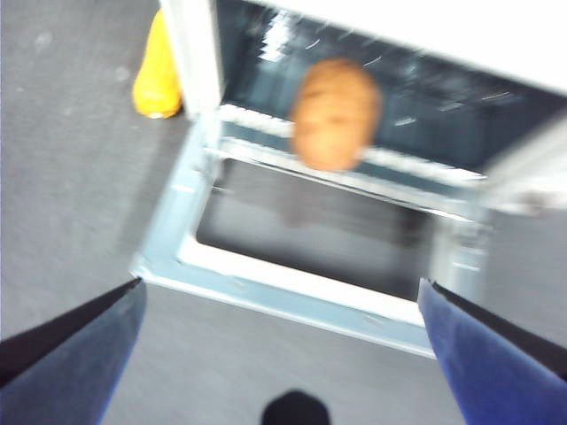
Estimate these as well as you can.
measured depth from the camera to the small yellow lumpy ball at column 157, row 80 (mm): 372
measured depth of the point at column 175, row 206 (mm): 353
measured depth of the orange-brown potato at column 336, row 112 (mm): 278
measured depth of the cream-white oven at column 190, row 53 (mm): 281
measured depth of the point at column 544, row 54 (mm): 213
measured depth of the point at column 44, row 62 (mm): 409
